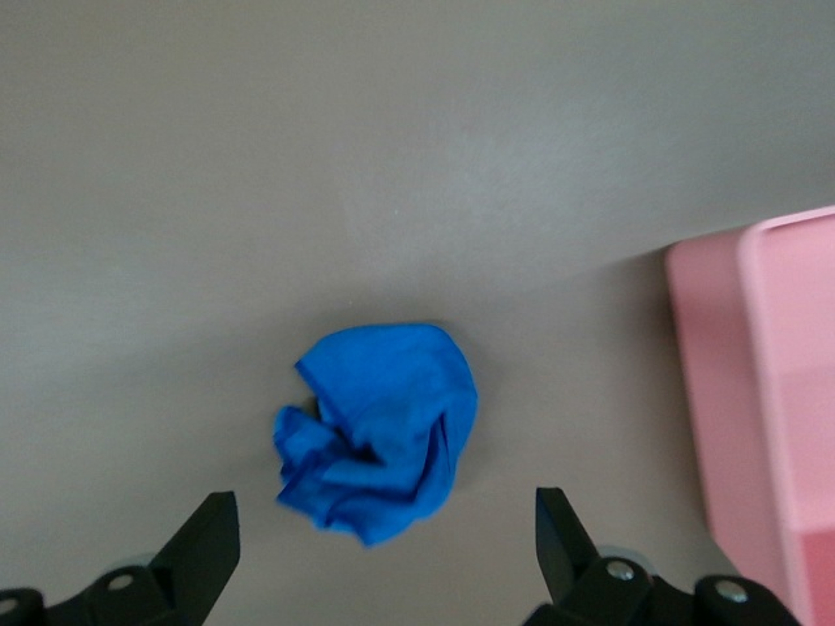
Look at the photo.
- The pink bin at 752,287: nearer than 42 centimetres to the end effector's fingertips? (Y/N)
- Y.
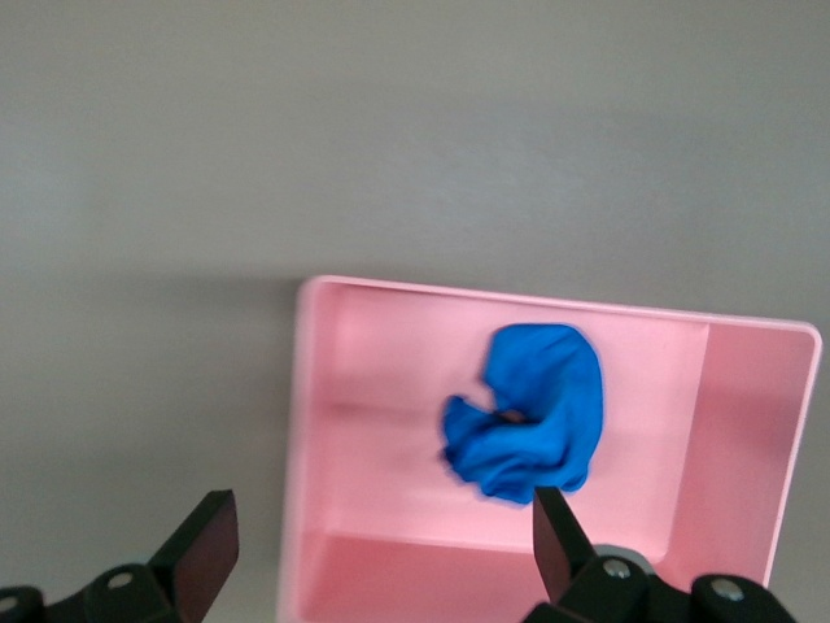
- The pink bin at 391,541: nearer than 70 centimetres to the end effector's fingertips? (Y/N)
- Y.
